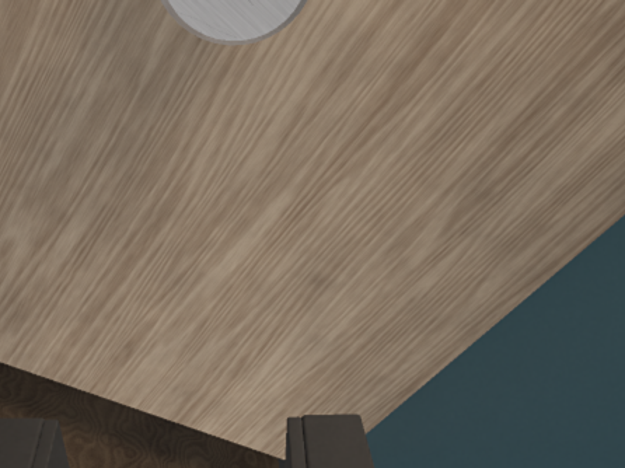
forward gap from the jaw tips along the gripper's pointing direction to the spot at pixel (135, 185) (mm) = 378
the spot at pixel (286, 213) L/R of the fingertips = right
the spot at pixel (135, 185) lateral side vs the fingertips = left
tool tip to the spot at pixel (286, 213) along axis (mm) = 382
